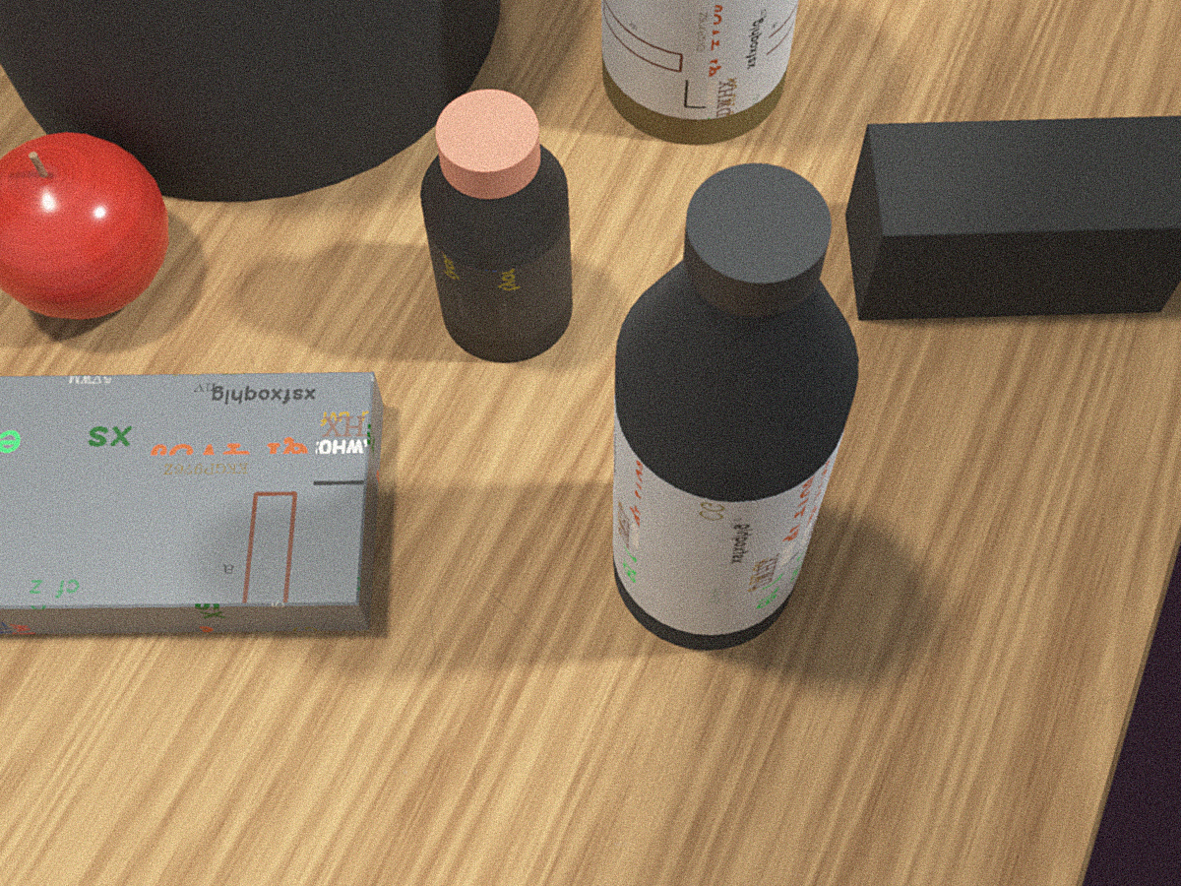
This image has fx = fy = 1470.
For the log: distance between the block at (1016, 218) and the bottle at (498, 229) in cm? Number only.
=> 16.5
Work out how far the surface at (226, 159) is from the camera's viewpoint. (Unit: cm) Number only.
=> 51.2
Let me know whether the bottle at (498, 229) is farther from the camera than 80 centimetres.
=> no
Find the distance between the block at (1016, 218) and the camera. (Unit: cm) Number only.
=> 46.7
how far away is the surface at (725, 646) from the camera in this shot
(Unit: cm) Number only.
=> 45.5
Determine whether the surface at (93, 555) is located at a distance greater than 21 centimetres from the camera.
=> yes
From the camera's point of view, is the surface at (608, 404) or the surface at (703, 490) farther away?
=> surface at (608, 404)
